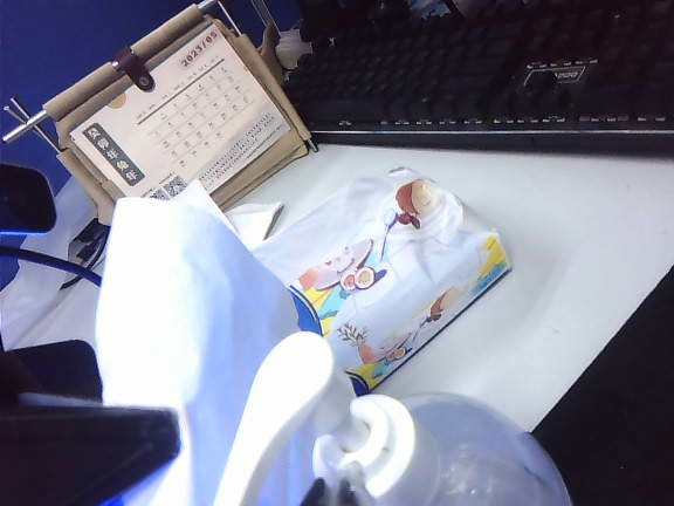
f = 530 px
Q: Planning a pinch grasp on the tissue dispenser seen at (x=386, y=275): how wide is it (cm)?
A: It measures about 10.4 cm.
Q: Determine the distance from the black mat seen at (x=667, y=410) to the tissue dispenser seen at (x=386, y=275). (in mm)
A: Around 144 mm, point to point.
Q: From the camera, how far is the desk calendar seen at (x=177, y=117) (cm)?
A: Roughly 48.7 cm from the viewpoint.
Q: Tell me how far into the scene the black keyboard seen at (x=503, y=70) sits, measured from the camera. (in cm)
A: Close to 39.8 cm.
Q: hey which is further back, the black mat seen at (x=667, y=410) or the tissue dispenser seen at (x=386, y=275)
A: The tissue dispenser, by depth.
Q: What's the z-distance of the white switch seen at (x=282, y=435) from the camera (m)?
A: 0.103 m from the camera.
